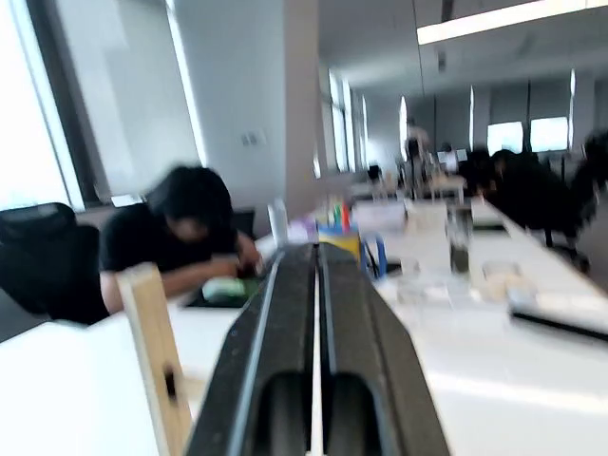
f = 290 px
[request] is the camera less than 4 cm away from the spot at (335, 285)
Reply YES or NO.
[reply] NO
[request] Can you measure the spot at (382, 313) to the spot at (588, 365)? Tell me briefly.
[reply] Close to 54.9 cm.
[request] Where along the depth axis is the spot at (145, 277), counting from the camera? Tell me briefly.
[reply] That's 29.5 cm.
